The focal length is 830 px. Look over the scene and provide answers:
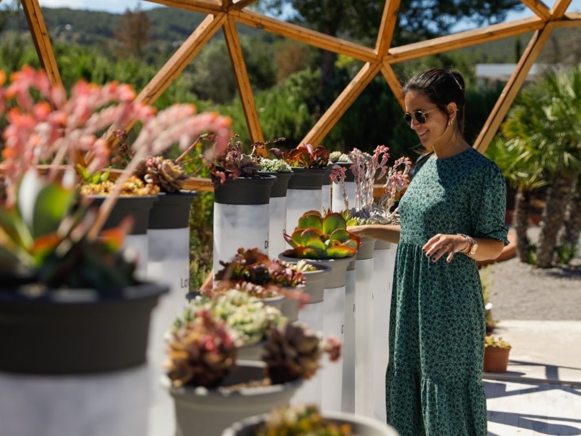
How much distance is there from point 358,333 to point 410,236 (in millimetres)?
542

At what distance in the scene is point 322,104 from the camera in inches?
722

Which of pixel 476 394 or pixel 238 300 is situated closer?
pixel 238 300

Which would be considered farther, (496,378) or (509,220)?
(509,220)

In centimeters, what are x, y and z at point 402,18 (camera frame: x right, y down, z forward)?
(260, -465, 1935)

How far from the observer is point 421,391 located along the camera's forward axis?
2971 millimetres

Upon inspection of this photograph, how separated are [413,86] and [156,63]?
34.7 m

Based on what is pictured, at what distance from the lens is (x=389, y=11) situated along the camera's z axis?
620cm

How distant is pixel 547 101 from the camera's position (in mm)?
13101

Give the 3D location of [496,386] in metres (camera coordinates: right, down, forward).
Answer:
(1.36, 1.11, 5.47)

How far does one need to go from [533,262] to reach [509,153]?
2.36 meters

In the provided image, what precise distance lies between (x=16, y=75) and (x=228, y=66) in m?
33.7

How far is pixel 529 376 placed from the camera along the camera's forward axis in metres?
5.78

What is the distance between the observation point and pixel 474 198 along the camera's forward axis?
9.33ft

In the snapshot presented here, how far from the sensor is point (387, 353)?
341 cm

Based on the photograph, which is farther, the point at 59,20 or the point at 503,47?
the point at 503,47

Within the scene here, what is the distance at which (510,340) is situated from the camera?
7566mm

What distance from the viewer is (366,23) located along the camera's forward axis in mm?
18023

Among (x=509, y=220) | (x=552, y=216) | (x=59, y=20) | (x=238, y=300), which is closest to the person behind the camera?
(x=238, y=300)

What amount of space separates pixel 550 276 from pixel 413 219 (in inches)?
457

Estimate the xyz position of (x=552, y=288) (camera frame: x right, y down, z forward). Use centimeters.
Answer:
(407, 110, 1287)

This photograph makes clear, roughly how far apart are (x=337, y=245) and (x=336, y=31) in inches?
666

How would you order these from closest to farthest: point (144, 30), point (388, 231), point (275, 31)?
1. point (388, 231)
2. point (275, 31)
3. point (144, 30)
